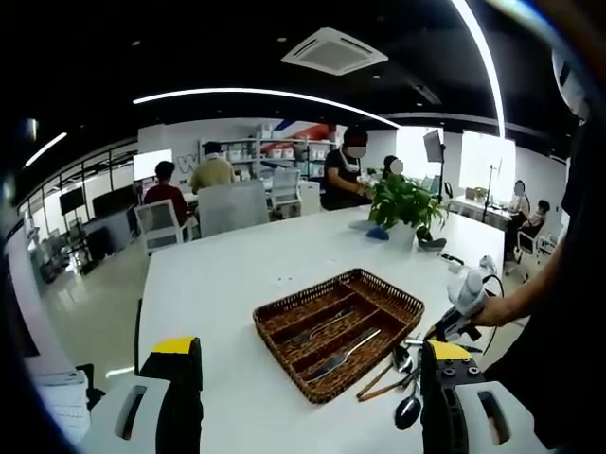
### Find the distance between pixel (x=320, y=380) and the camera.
~0.31 m

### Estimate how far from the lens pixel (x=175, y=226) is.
~1.61 m

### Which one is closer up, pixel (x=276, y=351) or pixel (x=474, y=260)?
pixel (x=276, y=351)

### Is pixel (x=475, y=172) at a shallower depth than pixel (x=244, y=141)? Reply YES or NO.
YES

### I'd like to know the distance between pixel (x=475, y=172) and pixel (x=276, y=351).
~5.09 m

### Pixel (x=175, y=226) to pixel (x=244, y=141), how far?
~3.87 m

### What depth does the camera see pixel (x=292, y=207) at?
~3.07 m

